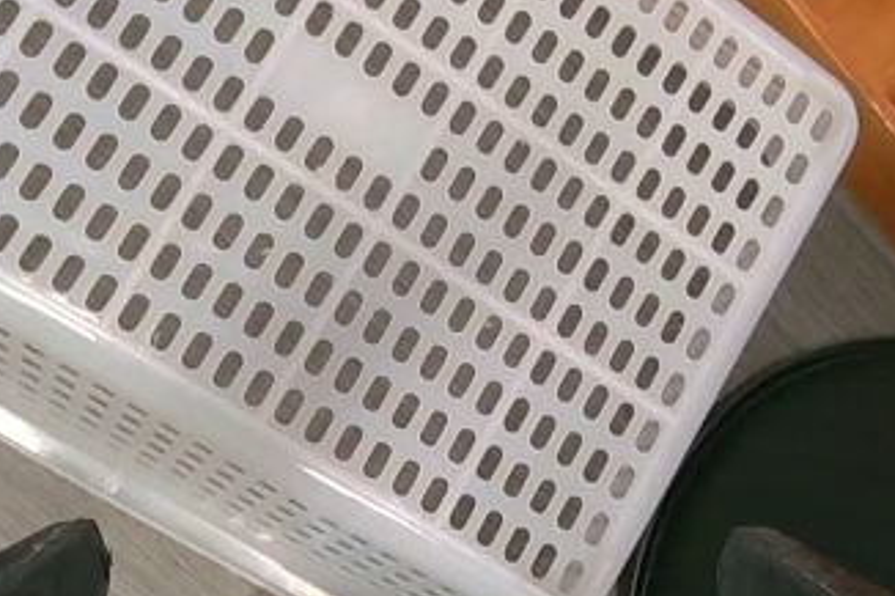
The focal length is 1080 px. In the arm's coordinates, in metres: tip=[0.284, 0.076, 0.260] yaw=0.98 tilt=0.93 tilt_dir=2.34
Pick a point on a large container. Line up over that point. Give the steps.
Large container: at (210, 113)
Going straight down, the gripper lands at: (257, 496)
Offset right in the image ≈ -0.017 m
Offset up in the image ≈ 0.103 m
Image right, in the arm's axes = (cos(yaw), sin(yaw)) = (cos(0.98), sin(0.98)) = (0.557, 0.830)
Image up, in the arm's axes = (-sin(yaw), cos(yaw)) = (-0.830, 0.557)
Move = offset right * image right + offset up * image up = -0.017 * (0.557, 0.830) + 0.103 * (-0.830, 0.557) = (-0.095, 0.043) m
Goal = tip + move = (0.284, 0.076) + (-0.095, 0.043) = (0.189, 0.119) m
Length of the move = sqrt((-0.095)^2 + 0.043^2) = 0.104 m
Lined up before moving (within 0.02 m)? 0.104 >= 0.02, so no
